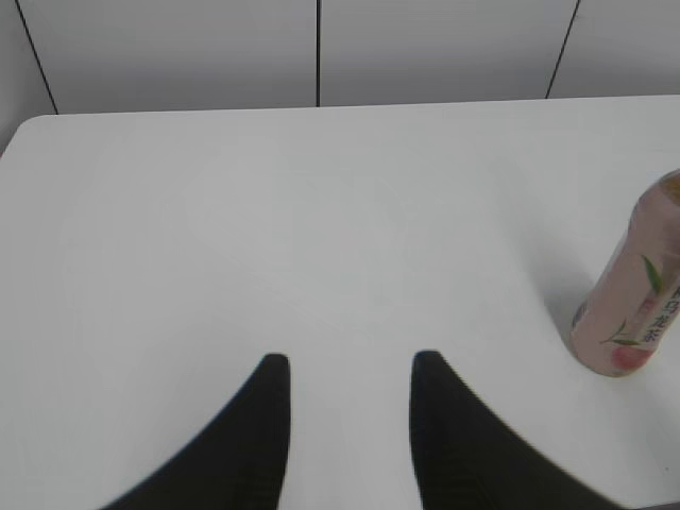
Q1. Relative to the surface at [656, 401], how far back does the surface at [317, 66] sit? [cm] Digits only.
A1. 36.4

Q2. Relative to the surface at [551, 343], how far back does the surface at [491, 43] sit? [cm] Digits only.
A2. 32.7

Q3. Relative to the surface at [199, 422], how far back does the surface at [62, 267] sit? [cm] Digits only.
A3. 11.0

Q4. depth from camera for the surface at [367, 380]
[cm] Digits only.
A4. 41.6

